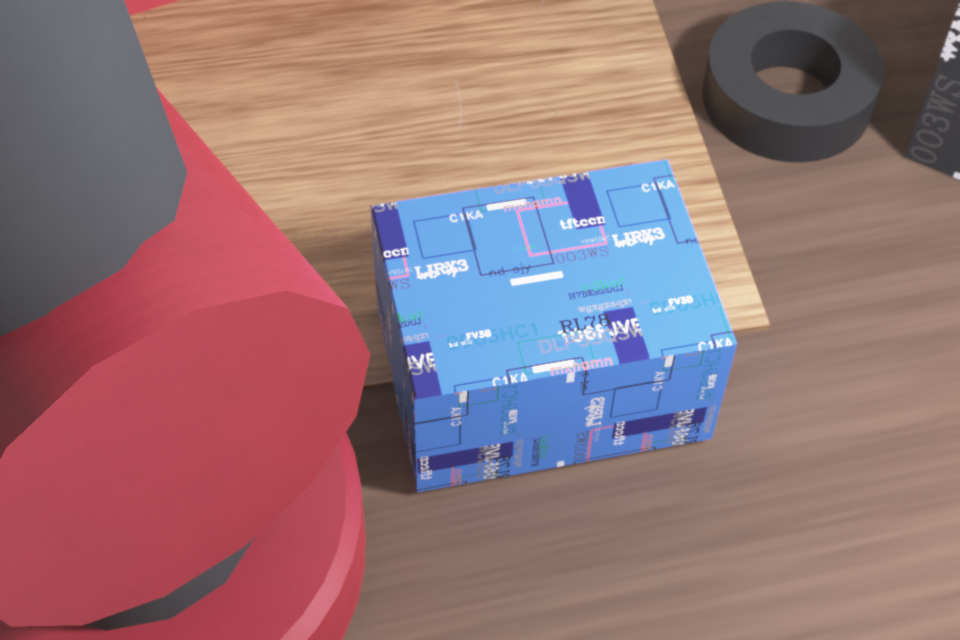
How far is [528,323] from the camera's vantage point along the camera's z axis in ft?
1.449

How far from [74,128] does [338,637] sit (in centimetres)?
20.8

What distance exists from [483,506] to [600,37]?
20.1 cm

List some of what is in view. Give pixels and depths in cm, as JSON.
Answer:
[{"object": "box", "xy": [548, 323], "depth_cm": 44.2}]

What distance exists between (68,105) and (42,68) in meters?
0.011

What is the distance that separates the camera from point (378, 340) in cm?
50.2

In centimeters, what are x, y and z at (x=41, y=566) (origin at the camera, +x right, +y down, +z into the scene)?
(-9.0, 5.0, 32.1)

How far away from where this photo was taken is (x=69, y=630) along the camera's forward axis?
40.5 cm

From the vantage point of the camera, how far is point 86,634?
40.5 centimetres

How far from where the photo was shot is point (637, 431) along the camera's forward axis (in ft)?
1.536

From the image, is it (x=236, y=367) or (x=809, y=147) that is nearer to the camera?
(x=236, y=367)

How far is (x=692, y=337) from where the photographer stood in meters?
0.440

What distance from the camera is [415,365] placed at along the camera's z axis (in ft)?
1.420

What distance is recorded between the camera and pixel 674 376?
447 millimetres

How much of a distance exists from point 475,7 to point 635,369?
206 millimetres

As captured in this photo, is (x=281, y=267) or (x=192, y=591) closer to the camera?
(x=281, y=267)

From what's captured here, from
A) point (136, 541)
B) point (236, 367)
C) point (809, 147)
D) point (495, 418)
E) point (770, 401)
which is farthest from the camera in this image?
point (809, 147)

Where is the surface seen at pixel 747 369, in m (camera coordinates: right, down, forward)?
(0.086, 0.016, 0.501)
